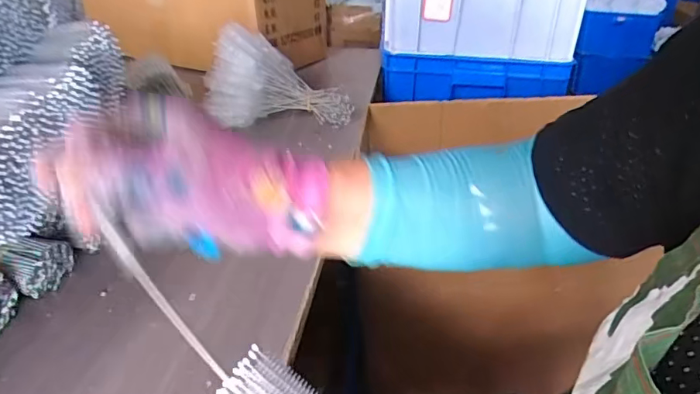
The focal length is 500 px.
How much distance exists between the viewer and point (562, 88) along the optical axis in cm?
102.3

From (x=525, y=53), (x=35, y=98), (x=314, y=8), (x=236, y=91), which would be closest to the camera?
(x=35, y=98)

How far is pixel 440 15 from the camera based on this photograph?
37.20 inches

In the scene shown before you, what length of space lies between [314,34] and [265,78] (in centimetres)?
35.9

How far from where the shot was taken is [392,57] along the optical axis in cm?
101.0

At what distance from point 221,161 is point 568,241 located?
0.225 meters

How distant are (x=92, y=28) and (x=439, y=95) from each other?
0.663 m

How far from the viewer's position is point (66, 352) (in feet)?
1.390

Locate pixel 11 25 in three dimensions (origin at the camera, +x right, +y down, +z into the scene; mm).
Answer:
(-300, -154, 480)

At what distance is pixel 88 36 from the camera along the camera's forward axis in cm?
52.2

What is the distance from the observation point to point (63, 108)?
0.452 meters

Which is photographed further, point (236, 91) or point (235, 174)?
point (236, 91)

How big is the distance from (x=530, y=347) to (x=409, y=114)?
416 mm

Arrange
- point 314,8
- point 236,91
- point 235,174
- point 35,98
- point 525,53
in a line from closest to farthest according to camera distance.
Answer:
point 235,174 → point 35,98 → point 236,91 → point 525,53 → point 314,8

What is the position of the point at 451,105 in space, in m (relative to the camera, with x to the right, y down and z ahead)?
(0.168, -0.152, 0.810)

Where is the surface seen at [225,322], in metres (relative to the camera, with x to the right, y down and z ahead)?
(-0.111, 0.114, 0.481)

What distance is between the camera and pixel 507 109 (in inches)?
31.63

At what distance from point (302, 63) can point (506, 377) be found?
71.2 centimetres

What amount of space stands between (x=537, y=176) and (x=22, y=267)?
0.423m

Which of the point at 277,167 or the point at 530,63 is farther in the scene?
the point at 530,63

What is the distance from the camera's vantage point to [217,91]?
75.7 cm

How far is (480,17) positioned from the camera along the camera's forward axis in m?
0.924

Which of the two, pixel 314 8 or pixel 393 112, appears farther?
pixel 314 8
